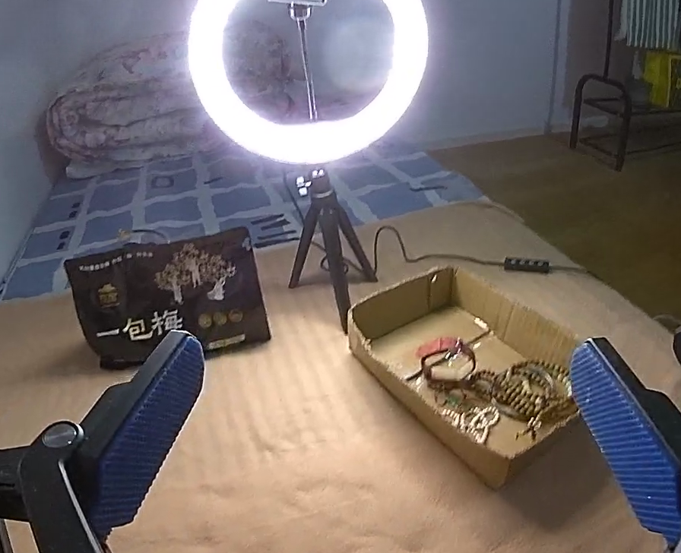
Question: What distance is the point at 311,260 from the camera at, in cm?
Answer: 74.8 centimeters from the camera.

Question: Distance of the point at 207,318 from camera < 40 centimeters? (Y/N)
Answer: N

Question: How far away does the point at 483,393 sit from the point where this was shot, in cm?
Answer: Depth: 48.8 centimeters.

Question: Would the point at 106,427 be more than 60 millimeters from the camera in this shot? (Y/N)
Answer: Y

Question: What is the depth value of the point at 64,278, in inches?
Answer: 29.7 inches from the camera.

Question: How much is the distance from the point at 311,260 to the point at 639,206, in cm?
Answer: About 141.3 centimeters.

